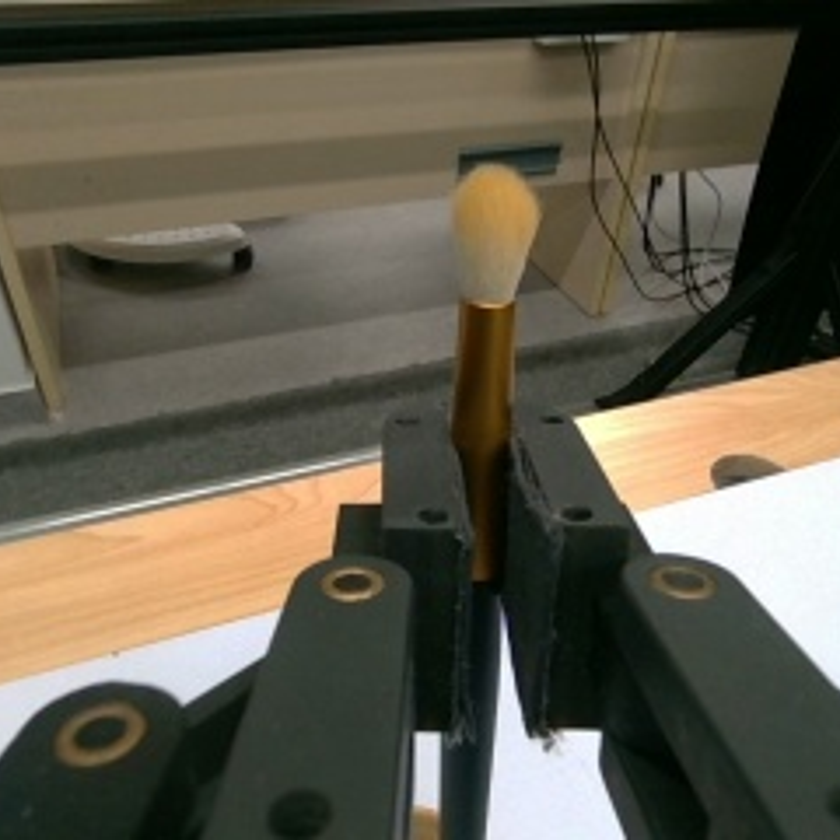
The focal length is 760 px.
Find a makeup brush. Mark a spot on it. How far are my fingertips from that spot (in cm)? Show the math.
Where the fingertips would meet: at (460, 470), depth ≈ 11.4 cm
Makeup brush: at (495, 208), depth ≈ 8.9 cm
Ahead = object depth − fingertip depth = 8.9 − 11.4 = -2.5 cm
Right of the fingertips ≈ 0.2 cm
Down from the fingertips ≈ -3.2 cm
Distance = √(ahead² + right² + down²) = √((-2.5)² + 0.2² + (-3.2)²) = 4.1 cm
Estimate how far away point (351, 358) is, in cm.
153.9
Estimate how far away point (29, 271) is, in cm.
132.0
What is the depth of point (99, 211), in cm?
121.4
